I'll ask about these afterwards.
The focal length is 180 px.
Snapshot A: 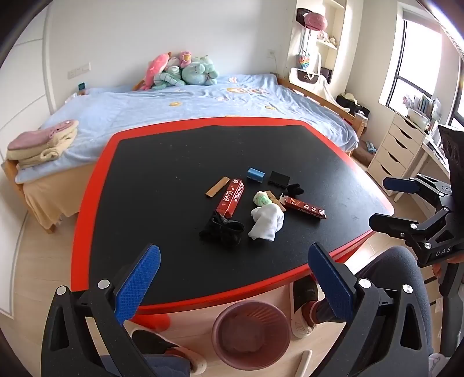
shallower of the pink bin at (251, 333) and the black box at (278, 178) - The black box.
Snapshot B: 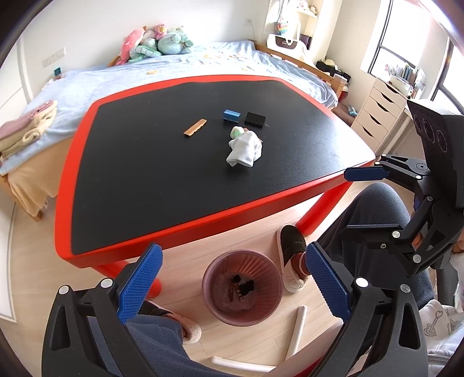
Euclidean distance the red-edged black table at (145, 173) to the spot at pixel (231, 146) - 13.8 cm.
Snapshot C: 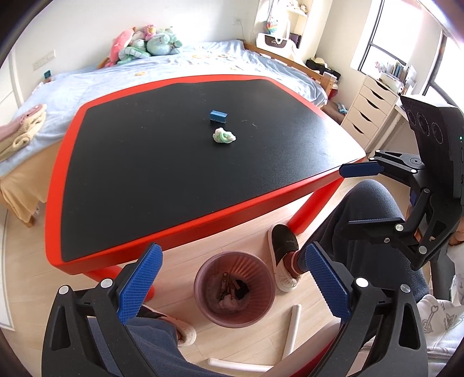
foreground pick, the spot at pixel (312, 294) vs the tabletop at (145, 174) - The tabletop at (145, 174).
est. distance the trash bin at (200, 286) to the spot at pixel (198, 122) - 39.8 cm.
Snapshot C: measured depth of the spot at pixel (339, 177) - 34.8 cm.
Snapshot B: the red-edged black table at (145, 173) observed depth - 24.1 cm.
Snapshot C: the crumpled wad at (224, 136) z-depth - 29.0 cm.
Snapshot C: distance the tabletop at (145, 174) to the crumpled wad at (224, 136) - 14.3 cm.
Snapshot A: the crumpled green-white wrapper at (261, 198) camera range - 29.7 cm.
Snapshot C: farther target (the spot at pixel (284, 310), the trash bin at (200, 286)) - The spot at pixel (284, 310).
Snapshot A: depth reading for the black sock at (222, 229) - 23.5 cm.
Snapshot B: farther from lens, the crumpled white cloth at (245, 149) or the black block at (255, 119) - The black block.
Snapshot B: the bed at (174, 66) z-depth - 76.2 cm.
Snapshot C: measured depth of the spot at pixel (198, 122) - 33.0 cm.
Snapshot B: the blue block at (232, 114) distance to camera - 32.5 cm.
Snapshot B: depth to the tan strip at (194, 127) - 31.0 cm.
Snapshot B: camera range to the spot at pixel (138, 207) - 20.8 cm.
